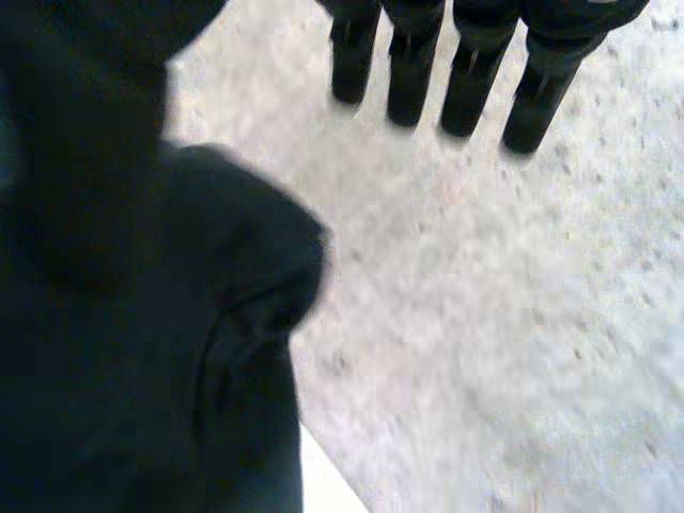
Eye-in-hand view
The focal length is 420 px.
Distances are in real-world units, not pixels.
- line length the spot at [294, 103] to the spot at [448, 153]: 19 cm.
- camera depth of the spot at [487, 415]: 40 cm.
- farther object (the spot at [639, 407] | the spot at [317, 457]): The spot at [317, 457].
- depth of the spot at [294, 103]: 50 cm.
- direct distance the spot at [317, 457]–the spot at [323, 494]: 3 cm.
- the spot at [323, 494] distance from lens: 42 cm.
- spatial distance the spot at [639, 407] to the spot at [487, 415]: 13 cm.
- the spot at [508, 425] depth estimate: 40 cm.
